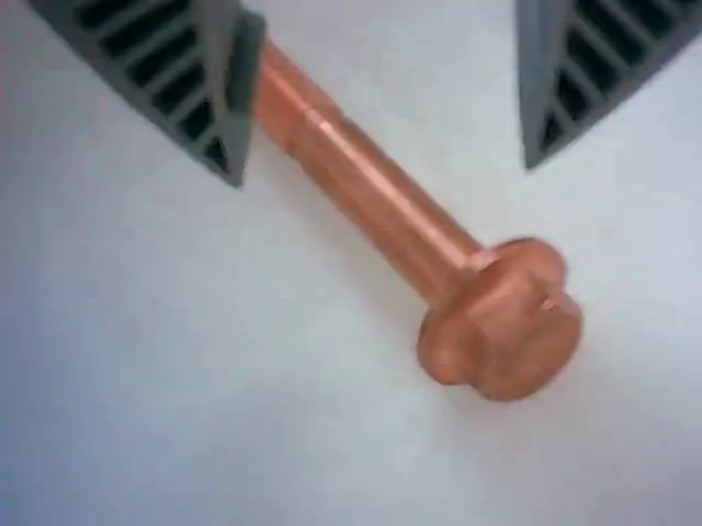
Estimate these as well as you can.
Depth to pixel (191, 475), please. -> Around 20 cm.
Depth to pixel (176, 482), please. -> Around 20 cm.
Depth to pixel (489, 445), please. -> Around 20 cm.
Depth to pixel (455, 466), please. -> Around 20 cm.
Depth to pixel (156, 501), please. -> Around 20 cm.
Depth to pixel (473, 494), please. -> Around 21 cm.
